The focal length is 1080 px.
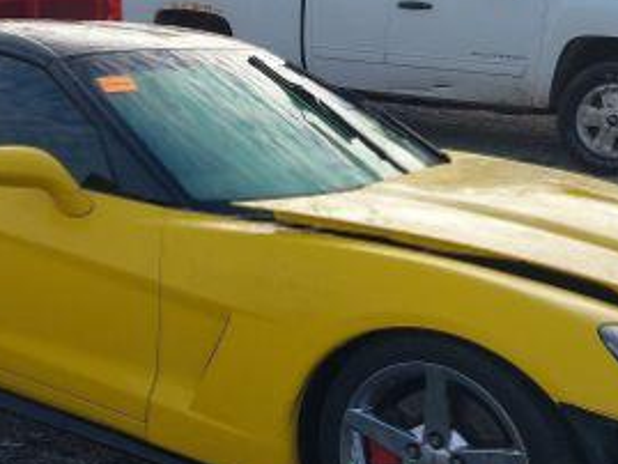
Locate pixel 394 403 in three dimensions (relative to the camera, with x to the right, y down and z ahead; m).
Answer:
(0.22, 0.45, 2.80)

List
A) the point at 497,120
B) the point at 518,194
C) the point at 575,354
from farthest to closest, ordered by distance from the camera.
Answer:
the point at 497,120, the point at 518,194, the point at 575,354

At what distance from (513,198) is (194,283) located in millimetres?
1137

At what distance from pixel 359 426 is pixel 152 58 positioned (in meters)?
1.54

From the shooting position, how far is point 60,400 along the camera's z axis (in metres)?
3.19

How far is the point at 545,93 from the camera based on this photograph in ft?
27.3

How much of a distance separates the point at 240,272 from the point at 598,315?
92cm

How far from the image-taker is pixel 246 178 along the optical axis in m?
3.23

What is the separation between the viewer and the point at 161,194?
3068 mm

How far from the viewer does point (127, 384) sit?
3044mm

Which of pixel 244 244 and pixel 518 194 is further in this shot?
pixel 518 194

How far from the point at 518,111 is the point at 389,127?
15.2ft

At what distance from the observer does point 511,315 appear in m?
2.56

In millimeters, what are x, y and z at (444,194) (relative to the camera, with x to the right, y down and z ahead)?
(424, -119, 3392)

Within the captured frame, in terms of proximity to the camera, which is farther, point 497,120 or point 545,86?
point 497,120

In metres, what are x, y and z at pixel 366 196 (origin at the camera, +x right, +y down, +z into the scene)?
(0.17, -0.11, 3.27)

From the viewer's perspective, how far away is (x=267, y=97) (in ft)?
12.2

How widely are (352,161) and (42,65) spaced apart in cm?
106

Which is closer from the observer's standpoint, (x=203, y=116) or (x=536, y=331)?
(x=536, y=331)

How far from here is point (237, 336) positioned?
286 cm

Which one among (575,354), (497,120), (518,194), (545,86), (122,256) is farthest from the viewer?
(497,120)

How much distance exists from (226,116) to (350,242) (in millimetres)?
857

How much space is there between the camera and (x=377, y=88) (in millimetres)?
8867
